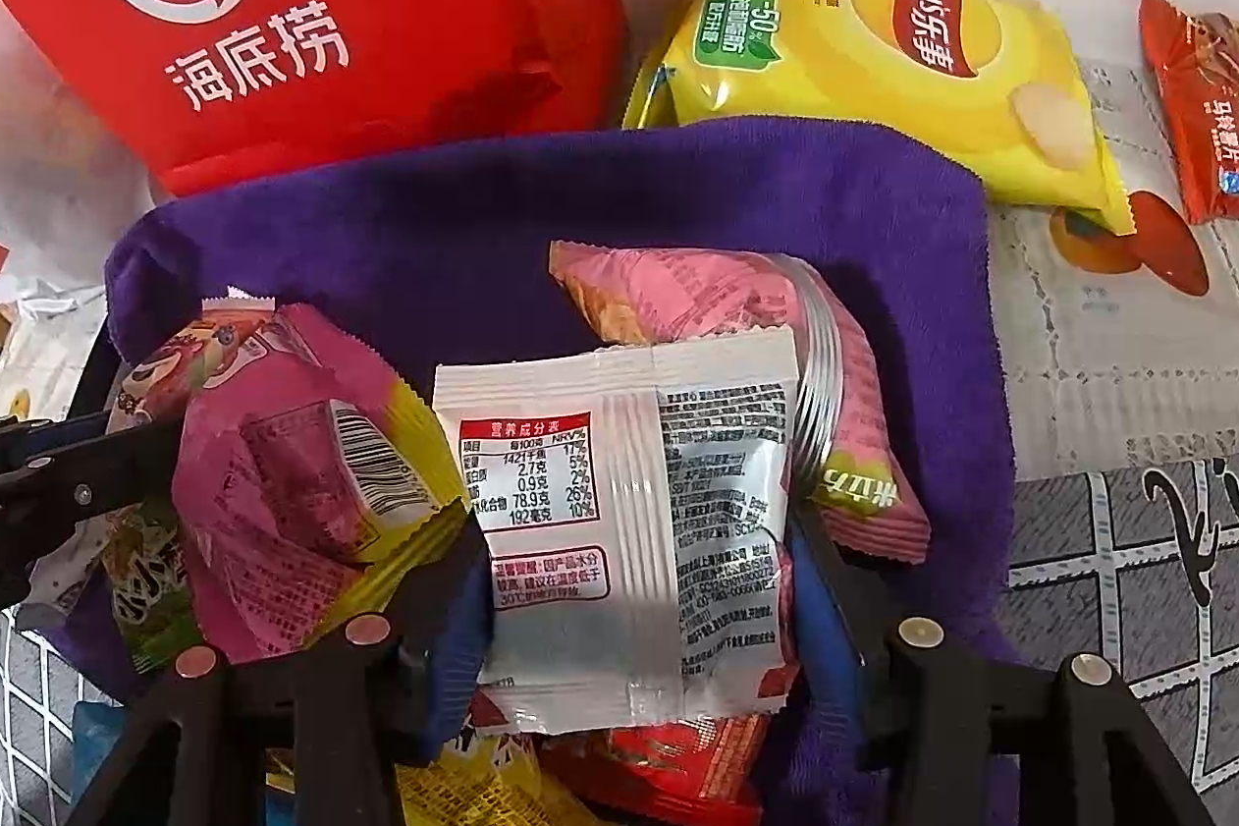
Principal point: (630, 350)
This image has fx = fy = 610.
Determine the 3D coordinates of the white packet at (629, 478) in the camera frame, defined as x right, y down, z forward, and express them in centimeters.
(-0.2, 1.9, 9.4)
